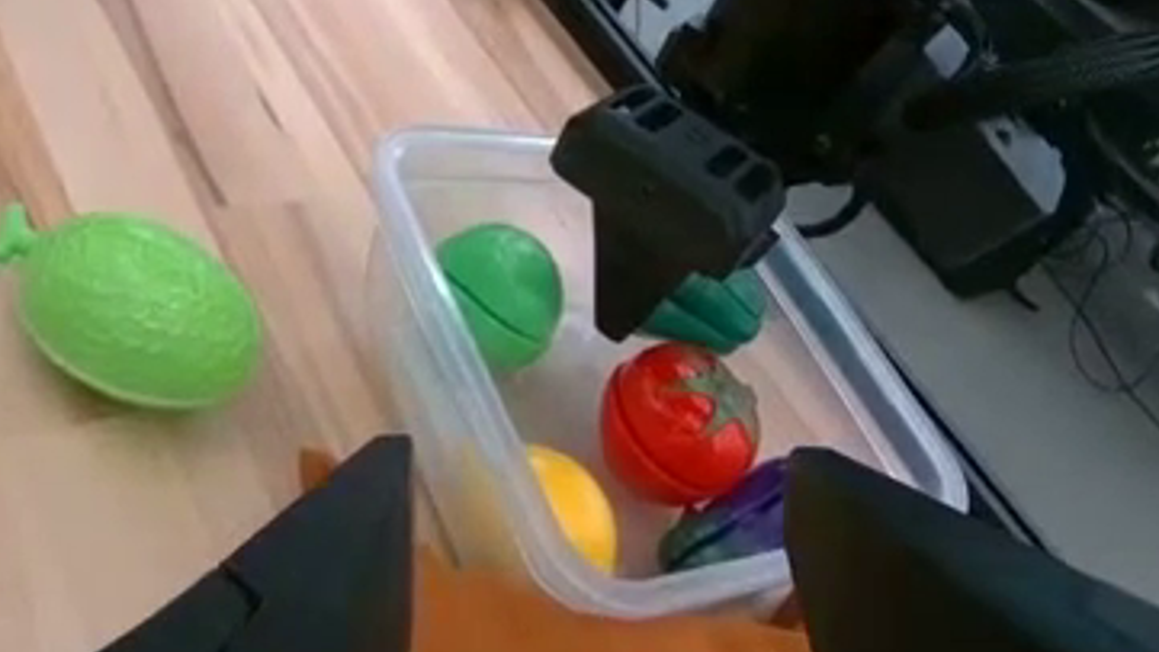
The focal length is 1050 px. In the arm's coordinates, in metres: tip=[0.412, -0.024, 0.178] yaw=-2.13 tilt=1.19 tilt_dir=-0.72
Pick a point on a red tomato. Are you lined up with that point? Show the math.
Red tomato: pixel (679, 419)
Spot straight below the gripper: below the image
Gap right in the image ≈ 0.109 m
Gap up in the image ≈ 0.152 m
Image right, in the arm's axes = (cos(yaw), sin(yaw)) = (cos(-2.13), sin(-2.13)) = (-0.531, -0.848)
Image up, in the arm's axes = (-sin(yaw), cos(yaw)) = (0.848, -0.531)
Move = gap right × image right + gap up × image up = 0.109 × (-0.531, -0.848) + 0.152 × (0.848, -0.531) = (0.071, -0.173) m
New position = tip + move = (0.412, -0.024) + (0.071, -0.173) = (0.483, -0.197) m
Distance to move = √(0.071² + (-0.173)²) = 0.187 m
Lined up (within 0.02 m)? 0.187 ≥ 0.02, so no
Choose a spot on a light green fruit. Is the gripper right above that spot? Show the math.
Light green fruit: pixel (130, 309)
Spot straight below the gripper: below the image
Gap right in the image ≈ -0.061 m
Gap up in the image ≈ 0.140 m
Image right, in the arm's axes = (cos(yaw), sin(yaw)) = (cos(-2.13), sin(-2.13)) = (-0.531, -0.848)
Image up, in the arm's axes = (-sin(yaw), cos(yaw)) = (0.848, -0.531)
Move = gap right × image right + gap up × image up = -0.061 × (-0.531, -0.848) + 0.140 × (0.848, -0.531) = (0.151, -0.023) m
New position = tip + move = (0.412, -0.024) + (0.151, -0.023) = (0.563, -0.047) m
Distance to move = √(0.151² + (-0.023)²) = 0.153 m
Lined up (within 0.02 m)? 0.153 ≥ 0.02, so no
